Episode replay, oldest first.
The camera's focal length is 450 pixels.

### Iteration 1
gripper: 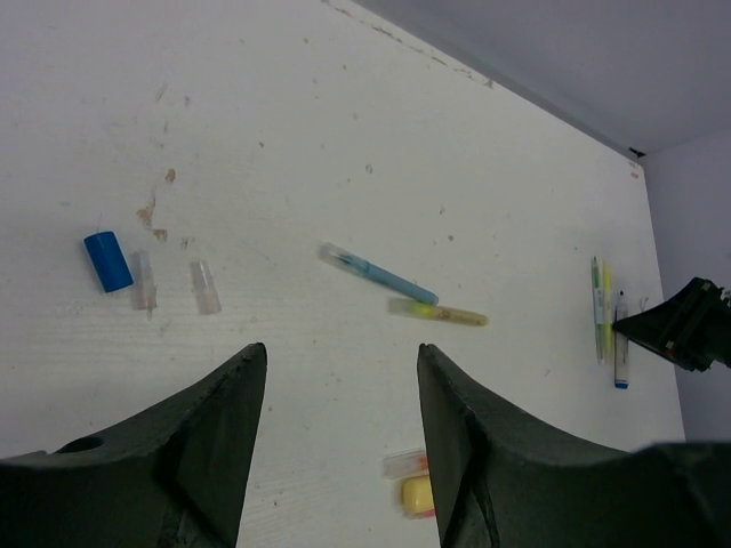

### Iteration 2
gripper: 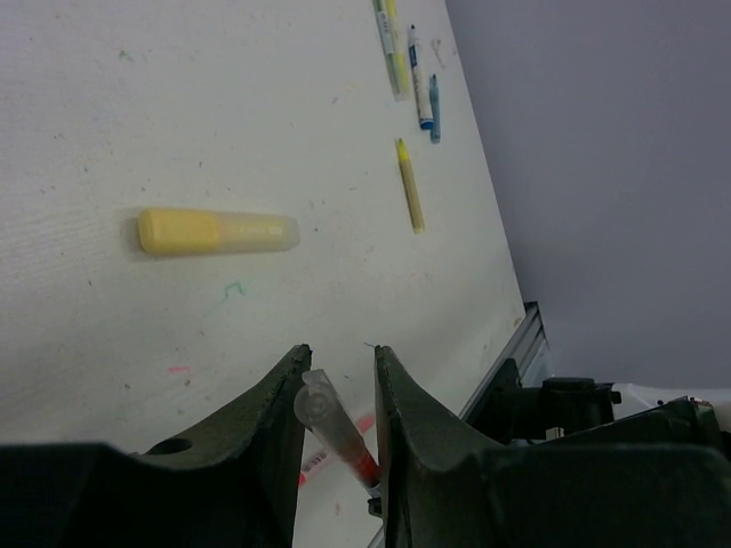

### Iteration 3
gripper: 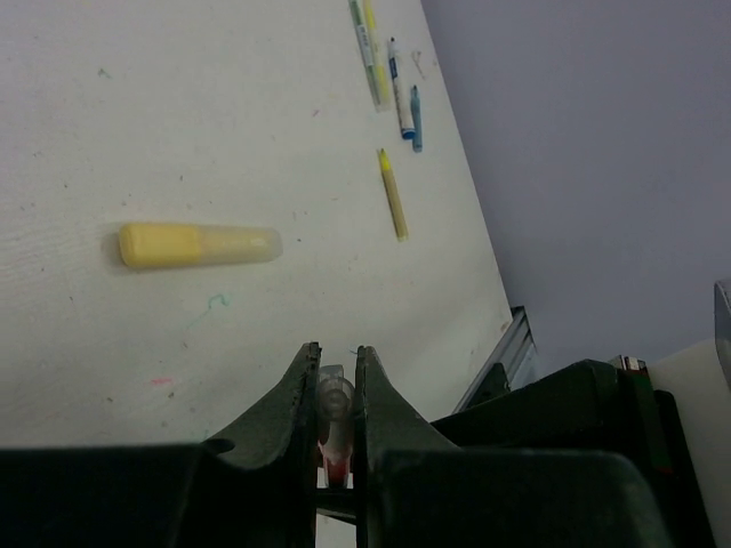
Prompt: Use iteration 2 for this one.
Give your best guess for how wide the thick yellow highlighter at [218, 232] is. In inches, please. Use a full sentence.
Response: A gripper closing on the thick yellow highlighter at [218, 232] needs an opening of about 1.0 inches.

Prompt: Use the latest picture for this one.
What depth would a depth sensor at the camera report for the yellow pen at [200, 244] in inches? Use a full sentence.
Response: The yellow pen at [200, 244] sits 10.4 inches from the camera.

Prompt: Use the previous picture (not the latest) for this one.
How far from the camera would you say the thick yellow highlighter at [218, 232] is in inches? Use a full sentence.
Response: The estimated depth of the thick yellow highlighter at [218, 232] from the camera is 10.3 inches.

